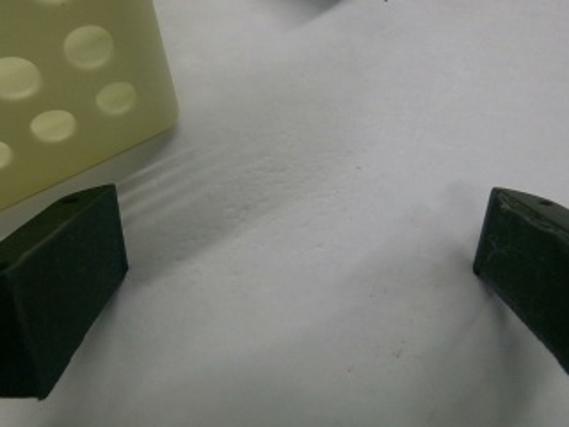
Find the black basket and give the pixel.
No black basket visible
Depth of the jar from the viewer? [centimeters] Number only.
No jar in this image
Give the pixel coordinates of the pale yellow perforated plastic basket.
(x=15, y=98)
